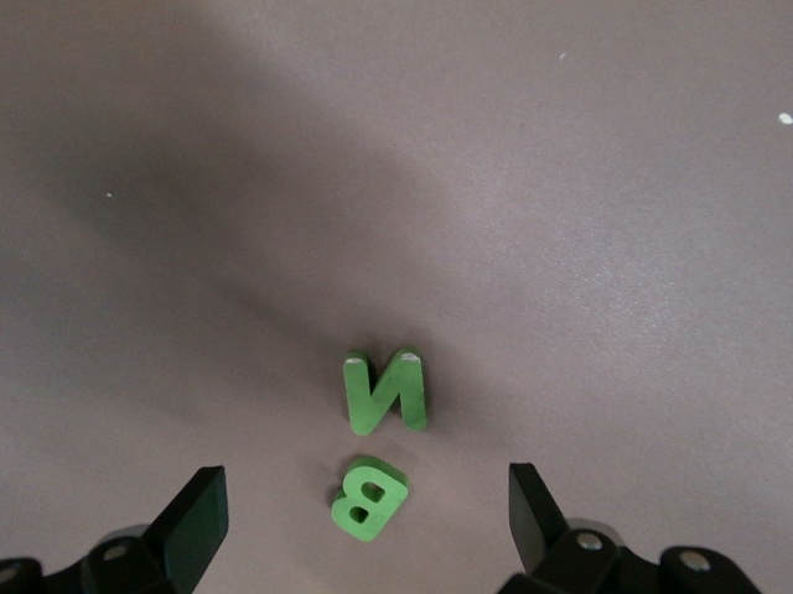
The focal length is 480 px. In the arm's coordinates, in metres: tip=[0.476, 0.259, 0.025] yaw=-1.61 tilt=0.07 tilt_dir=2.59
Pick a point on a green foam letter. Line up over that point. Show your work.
Green foam letter: at (373, 494)
Where the gripper would land: (374, 431)
Error right in the picture ≈ -0.001 m
Error up in the picture ≈ -0.025 m
Picture right, in the arm's axes = (cos(yaw), sin(yaw)) = (cos(-1.61), sin(-1.61)) = (-0.039, -0.999)
Picture up, in the arm's axes = (-sin(yaw), cos(yaw)) = (0.999, -0.039)
Move = error right × picture right + error up × picture up = -0.001 × (-0.039, -0.999) + (-0.025) × (0.999, -0.039) = (-0.025, 0.002) m
New position = tip + move = (0.476, 0.259) + (-0.025, 0.002) = (0.451, 0.261) m
Distance to move = √((-0.025)² + 0.002²) = 0.025 m
Lined up to begin with (within 0.02 m)? 0.025 ≥ 0.02, so no
